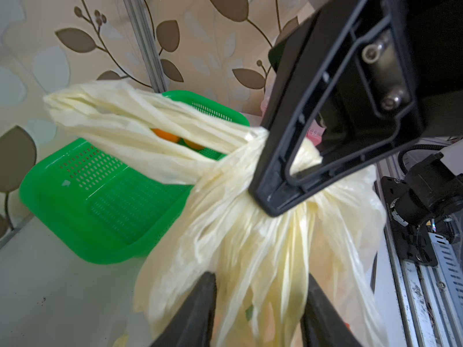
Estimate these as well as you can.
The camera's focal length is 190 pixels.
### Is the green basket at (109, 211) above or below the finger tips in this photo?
above

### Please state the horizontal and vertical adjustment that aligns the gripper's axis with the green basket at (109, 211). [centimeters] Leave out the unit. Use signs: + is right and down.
(-30.3, 15.6)

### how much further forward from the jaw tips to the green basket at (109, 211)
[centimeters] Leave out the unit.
25.6

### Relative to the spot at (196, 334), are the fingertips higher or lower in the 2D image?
higher

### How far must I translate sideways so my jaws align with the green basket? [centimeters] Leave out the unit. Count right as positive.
-30.3

